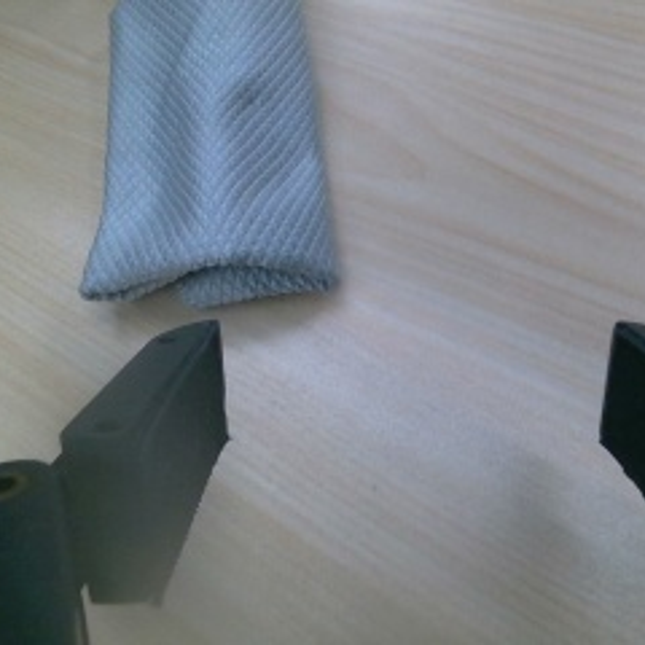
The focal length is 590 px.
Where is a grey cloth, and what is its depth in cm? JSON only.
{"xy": [216, 219], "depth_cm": 14.6}
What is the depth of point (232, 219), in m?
0.147
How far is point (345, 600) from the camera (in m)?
0.127
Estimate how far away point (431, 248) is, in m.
0.165
